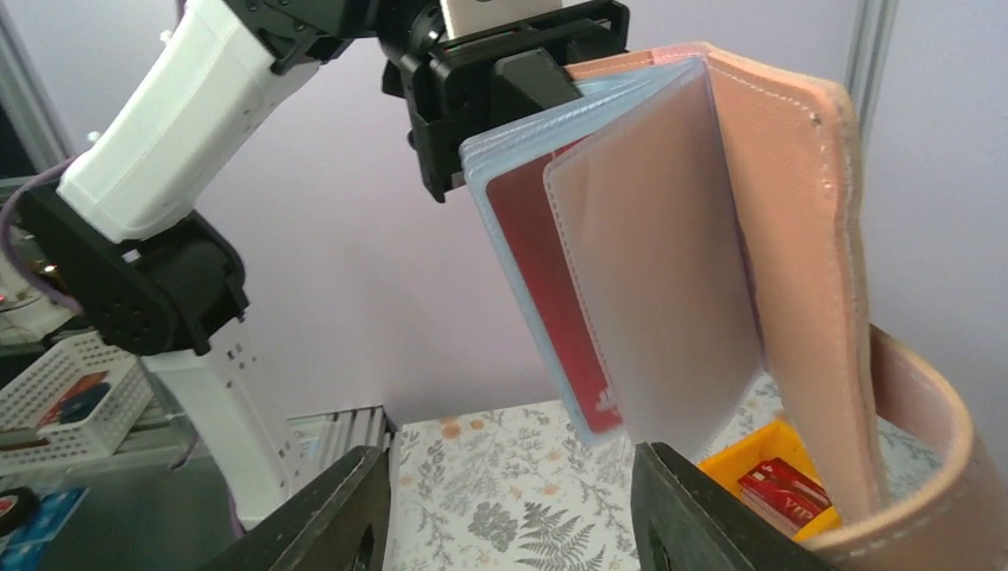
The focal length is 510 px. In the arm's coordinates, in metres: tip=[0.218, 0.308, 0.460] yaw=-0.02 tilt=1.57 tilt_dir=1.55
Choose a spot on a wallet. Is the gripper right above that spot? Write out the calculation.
Wallet: pixel (666, 193)
Going straight down, the gripper lands: below the picture
Offset right in the picture: about 0.040 m
Offset up in the picture: about 0.056 m
Picture right, in the arm's axes = (cos(yaw), sin(yaw)) = (cos(-0.02), sin(-0.02)) = (1.000, -0.020)
Picture up, in the arm's axes = (-sin(yaw), cos(yaw)) = (0.020, 1.000)
Move = offset right * picture right + offset up * picture up = 0.040 * (1.000, -0.020) + 0.056 * (0.020, 1.000) = (0.041, 0.055) m
New position = tip + move = (0.218, 0.308) + (0.041, 0.055) = (0.259, 0.363) m
Length of the move = sqrt(0.041^2 + 0.055^2) = 0.069 m
Lined up (within 0.02 m)? 0.069 >= 0.02, so no
